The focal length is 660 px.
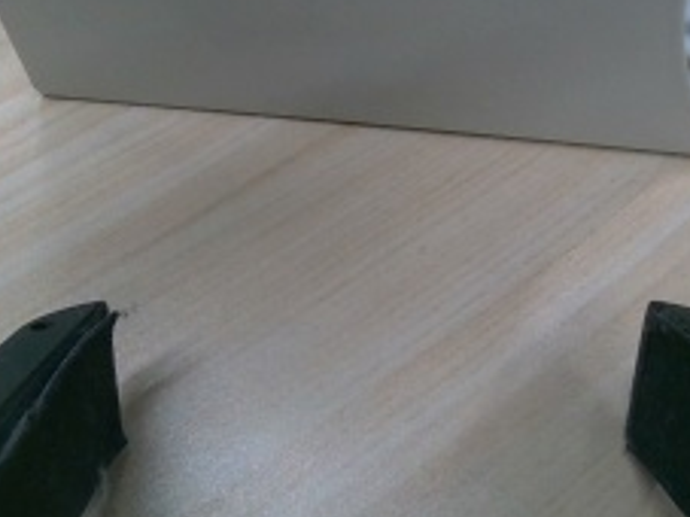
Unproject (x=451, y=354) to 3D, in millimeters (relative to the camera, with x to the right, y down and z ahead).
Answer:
(18, 16, 112)

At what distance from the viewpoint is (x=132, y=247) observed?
0.393 ft

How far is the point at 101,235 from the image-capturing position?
0.12 meters

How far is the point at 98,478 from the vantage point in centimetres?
9.2

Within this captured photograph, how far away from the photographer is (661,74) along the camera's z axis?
4.12 inches

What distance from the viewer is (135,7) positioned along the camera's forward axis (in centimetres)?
10.3

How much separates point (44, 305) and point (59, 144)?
0.04 metres

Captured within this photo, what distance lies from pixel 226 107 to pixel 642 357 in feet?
0.29

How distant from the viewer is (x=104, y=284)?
0.380 feet

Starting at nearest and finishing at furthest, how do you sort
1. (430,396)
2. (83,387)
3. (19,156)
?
(83,387) → (430,396) → (19,156)

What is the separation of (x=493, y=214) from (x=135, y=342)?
0.229ft

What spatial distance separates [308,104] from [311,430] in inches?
2.50

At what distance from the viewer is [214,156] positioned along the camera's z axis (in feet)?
0.43

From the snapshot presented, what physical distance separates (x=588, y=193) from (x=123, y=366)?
92mm

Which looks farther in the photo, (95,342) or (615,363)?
(615,363)

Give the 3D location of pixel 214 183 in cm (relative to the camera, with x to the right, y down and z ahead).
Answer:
(-2.5, -1.4, 12.8)

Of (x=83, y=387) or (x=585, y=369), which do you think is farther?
(x=585, y=369)

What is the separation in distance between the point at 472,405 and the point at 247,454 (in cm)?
3.7

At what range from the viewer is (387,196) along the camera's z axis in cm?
12.8

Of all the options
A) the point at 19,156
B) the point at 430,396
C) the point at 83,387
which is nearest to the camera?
the point at 83,387

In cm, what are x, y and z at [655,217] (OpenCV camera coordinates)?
(5.9, -0.8, 12.9)

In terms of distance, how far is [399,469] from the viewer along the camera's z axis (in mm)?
101

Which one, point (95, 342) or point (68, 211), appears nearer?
point (95, 342)
